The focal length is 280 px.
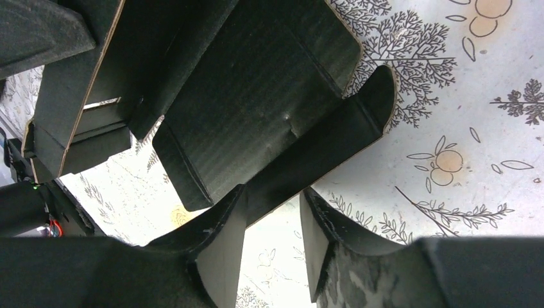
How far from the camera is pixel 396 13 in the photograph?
0.371 ft

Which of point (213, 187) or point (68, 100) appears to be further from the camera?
point (213, 187)

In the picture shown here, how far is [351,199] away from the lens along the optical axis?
0.144 m

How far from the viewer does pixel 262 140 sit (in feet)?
0.505

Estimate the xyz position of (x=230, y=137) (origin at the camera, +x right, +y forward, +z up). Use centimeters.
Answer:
(-2.6, 16.4, 1.2)

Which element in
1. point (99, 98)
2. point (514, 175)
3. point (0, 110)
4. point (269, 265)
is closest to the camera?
point (514, 175)

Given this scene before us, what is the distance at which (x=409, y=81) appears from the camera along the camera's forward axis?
0.383 ft

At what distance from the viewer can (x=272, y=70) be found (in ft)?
0.460

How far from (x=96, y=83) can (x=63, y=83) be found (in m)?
0.019

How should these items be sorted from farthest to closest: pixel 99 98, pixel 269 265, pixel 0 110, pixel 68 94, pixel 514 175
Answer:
1. pixel 0 110
2. pixel 269 265
3. pixel 99 98
4. pixel 68 94
5. pixel 514 175

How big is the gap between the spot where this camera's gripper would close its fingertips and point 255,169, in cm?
1.9

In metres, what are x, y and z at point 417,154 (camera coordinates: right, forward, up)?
(0.063, 0.122, 0.001)

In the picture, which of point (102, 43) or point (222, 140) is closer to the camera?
point (102, 43)

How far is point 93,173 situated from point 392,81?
0.983ft

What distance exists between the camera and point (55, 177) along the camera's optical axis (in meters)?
0.163

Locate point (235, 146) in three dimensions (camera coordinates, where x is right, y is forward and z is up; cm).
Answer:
(-2.3, 16.4, 0.6)

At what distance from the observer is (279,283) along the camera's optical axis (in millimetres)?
187

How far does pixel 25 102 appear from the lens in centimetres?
33.6

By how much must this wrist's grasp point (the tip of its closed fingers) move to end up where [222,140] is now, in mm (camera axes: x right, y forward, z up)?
(-30, 19, 28)

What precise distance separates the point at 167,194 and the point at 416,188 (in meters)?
0.186

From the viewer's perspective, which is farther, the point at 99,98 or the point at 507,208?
the point at 99,98

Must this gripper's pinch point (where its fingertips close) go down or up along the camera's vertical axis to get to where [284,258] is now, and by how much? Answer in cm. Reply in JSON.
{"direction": "down", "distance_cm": 4.7}

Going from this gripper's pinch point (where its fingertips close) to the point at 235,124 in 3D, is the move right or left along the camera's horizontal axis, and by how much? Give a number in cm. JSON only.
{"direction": "left", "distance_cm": 2.2}

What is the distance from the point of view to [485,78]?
0.103 metres

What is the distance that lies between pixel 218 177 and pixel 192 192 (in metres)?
0.029

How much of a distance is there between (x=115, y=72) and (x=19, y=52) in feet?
0.165

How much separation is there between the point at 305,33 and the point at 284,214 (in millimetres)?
102
